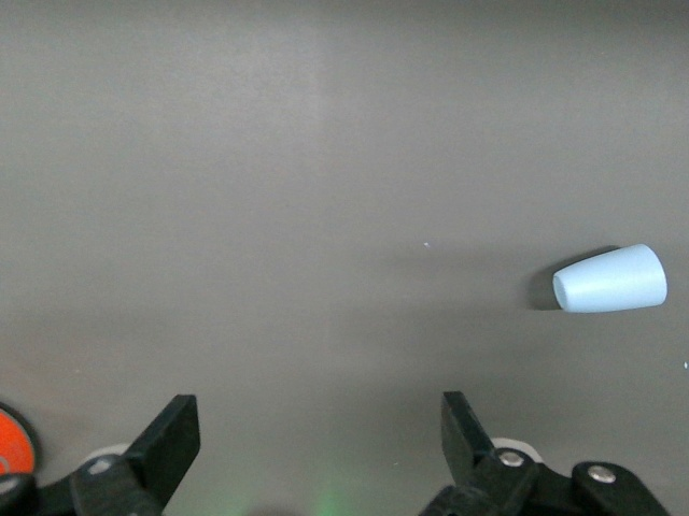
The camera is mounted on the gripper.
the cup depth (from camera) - 0.503 meters
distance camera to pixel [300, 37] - 0.497 meters
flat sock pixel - flat sock not found
